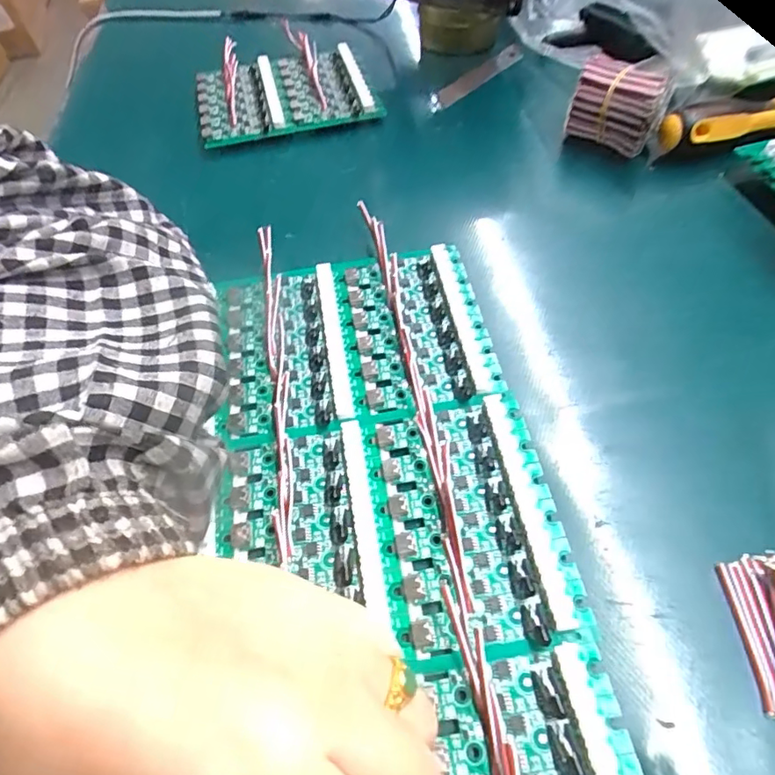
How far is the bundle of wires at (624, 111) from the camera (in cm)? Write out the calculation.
Edges: (653, 58), (621, 156)
Physical size ≈ 6.0 cm
Apparent size = √((653 - 621)² + (156 - 58)²) = 103 px
Focal length ≈ 550 px
Depth = focal length × physical size / apparent size = 550 × 6.0 / 103 = 32.0 cm
